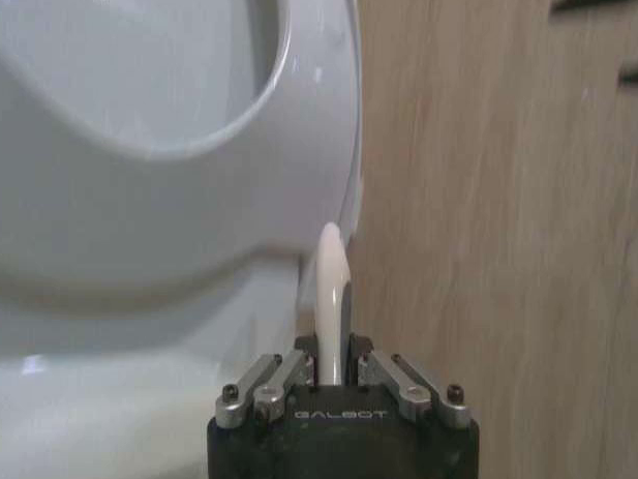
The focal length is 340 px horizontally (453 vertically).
From the camera, how far is the spot at pixel x=534, y=179? No need to be exact. roughly 50 centimeters
Give the 3D distance separating the spot at pixel x=431, y=266 and the spot at pixel x=606, y=399. No need to be exact. roughly 26 centimeters
Between the spot at pixel x=431, y=266 and the spot at pixel x=561, y=308, which is nearer the lens? the spot at pixel x=561, y=308
Depth estimate for the spot at pixel x=353, y=357, please. No need to be exact. roughly 17 centimeters
Which is the more faraway one, the spot at pixel x=561, y=203 or the spot at pixel x=62, y=132? the spot at pixel x=561, y=203
Range to the spot at pixel x=606, y=399? No need to be exact. roughly 41 centimeters
Not the pixel distance, the real one: how far is the spot at pixel x=561, y=308 from the spot at pixel x=62, y=132? No need to be exact. roughly 55 centimeters
